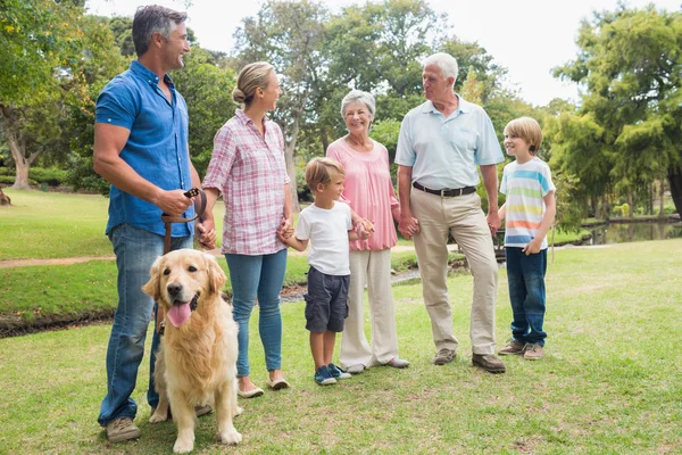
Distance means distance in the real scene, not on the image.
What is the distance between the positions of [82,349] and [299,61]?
112ft

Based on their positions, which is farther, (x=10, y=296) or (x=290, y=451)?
(x=10, y=296)

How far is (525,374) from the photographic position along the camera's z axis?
468 cm

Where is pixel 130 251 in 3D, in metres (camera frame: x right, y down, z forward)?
(-1.28, 0.15, 3.48)

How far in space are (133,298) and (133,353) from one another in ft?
1.11

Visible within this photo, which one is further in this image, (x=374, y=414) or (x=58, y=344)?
(x=58, y=344)

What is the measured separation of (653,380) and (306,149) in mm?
44559

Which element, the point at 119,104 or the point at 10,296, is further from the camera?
the point at 10,296

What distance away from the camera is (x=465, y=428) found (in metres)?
3.60

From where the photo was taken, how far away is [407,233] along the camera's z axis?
519 centimetres

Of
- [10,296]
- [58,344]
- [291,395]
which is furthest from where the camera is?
[10,296]

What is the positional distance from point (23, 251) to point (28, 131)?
802 inches

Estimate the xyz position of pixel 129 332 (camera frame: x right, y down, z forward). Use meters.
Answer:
(-1.29, 0.64, 3.49)

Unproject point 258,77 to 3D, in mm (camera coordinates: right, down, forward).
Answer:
(-619, -1124, 4305)

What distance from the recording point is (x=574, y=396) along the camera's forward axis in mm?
4105

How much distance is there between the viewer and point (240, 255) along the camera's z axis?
425cm

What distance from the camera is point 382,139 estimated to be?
3045cm

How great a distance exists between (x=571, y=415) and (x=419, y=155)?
2.48 m

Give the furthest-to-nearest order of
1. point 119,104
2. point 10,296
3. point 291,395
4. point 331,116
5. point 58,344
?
point 331,116 > point 10,296 > point 58,344 > point 291,395 > point 119,104

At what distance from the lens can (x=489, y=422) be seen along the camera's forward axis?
3680 mm

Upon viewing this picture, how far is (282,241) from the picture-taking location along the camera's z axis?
4434 mm

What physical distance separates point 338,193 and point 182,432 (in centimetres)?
213

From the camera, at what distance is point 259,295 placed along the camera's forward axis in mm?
4500
